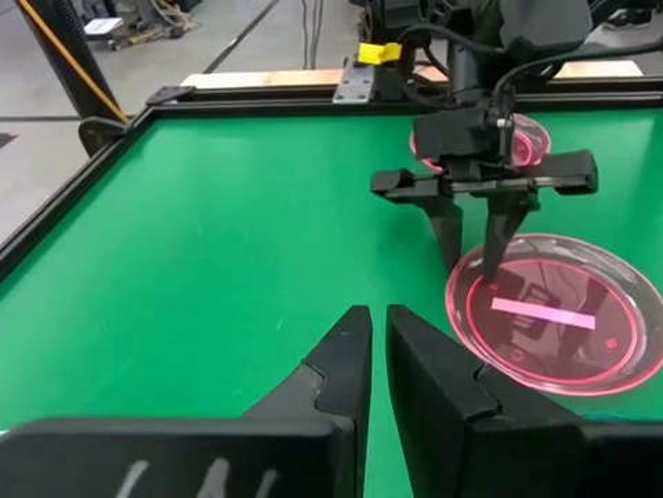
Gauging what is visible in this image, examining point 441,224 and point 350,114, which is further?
point 350,114

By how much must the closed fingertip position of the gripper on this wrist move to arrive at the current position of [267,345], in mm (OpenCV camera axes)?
(-61, 55, 242)

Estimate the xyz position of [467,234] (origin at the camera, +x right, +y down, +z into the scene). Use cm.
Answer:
(12.9, -1.4, 42.3)

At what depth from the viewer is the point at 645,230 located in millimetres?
399

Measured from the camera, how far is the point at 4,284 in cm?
43.7

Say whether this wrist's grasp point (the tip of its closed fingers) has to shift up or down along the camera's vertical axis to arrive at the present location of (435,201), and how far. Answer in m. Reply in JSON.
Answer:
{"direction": "up", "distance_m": 0.060}

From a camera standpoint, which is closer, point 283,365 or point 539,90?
point 283,365

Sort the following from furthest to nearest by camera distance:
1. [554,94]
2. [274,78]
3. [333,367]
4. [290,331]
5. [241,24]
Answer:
[241,24], [274,78], [554,94], [290,331], [333,367]

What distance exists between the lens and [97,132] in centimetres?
62.5

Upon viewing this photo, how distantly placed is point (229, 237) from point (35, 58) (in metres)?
4.42

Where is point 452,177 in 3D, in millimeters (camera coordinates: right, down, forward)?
(95, -56, 352)

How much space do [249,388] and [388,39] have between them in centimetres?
44.4

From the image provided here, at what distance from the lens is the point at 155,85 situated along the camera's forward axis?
10.262ft

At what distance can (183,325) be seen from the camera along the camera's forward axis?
375 millimetres

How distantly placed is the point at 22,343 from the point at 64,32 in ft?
3.78

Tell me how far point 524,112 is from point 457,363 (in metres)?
0.59

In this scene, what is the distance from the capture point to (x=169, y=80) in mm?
3168

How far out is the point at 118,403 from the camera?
325 millimetres

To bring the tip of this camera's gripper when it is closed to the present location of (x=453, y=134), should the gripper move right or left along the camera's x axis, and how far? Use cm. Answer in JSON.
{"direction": "right", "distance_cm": 7.8}

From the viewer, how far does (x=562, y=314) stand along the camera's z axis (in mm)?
342

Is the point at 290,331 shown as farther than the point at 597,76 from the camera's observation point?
No

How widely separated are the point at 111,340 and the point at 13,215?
2.18 m

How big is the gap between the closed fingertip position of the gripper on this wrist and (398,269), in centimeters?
29.2

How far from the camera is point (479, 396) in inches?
2.47

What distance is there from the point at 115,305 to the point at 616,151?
547mm

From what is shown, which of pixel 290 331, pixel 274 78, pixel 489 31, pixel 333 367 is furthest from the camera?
pixel 274 78

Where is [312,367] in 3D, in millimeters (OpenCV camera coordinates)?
(-3, 19, 73)
